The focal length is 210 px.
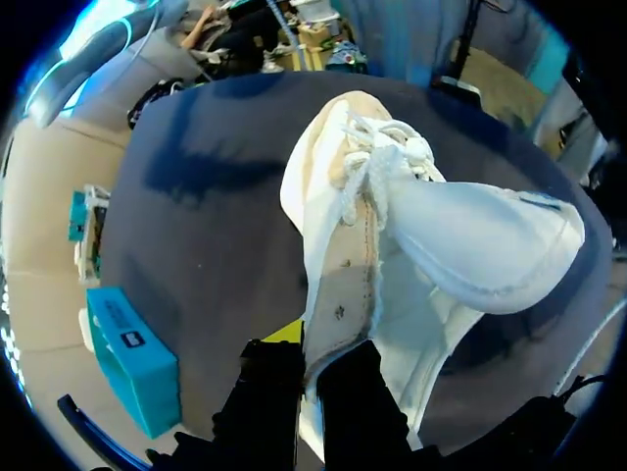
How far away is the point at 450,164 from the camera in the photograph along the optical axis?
0.221 meters

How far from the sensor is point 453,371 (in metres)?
0.196

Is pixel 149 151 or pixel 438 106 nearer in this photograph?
pixel 438 106

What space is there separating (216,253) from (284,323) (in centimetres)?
15.8

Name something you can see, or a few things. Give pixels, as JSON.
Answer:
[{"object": "sneaker", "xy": [392, 217]}]

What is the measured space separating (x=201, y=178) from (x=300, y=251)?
245mm

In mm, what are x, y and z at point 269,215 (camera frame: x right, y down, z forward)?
(-60, -36, 290)

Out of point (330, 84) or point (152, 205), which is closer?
point (330, 84)

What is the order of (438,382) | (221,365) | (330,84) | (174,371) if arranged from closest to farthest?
1. (438,382)
2. (330,84)
3. (221,365)
4. (174,371)

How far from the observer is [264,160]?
301 millimetres

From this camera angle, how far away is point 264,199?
0.295 metres

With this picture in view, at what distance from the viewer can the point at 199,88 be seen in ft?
1.271

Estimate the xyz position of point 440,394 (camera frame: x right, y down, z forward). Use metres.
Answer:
(0.189, 0.227, 0.196)

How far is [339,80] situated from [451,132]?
7.84 inches

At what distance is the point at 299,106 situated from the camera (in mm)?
290

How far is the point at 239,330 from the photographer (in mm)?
294

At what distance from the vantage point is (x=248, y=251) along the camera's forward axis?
0.297m

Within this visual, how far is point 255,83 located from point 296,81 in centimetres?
9.8
